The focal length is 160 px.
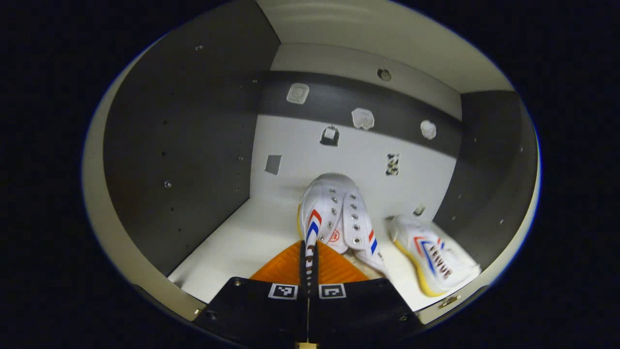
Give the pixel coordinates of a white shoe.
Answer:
(334, 213)

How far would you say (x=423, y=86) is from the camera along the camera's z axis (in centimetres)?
35.1
